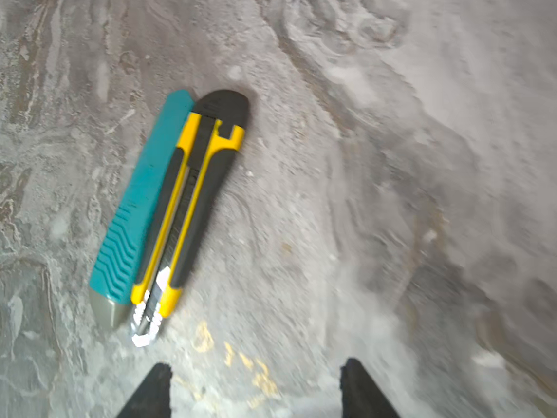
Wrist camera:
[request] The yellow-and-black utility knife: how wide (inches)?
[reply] 1.4 in
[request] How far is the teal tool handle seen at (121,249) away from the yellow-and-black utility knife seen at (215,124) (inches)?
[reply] 3.9 in
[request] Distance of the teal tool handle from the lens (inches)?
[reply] 8.5 in
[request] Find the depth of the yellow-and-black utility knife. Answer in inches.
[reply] 8.3 in
